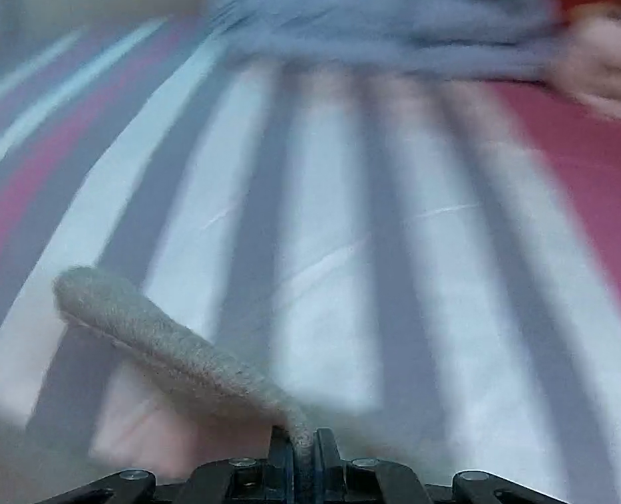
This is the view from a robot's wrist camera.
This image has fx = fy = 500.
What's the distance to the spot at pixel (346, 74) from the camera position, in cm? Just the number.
60.7
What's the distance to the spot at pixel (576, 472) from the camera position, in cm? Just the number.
20.3
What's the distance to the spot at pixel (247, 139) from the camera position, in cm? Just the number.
45.1
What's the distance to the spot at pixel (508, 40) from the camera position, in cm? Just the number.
67.1
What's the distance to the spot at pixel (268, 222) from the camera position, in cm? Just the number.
35.0
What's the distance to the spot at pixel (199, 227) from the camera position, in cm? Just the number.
34.4
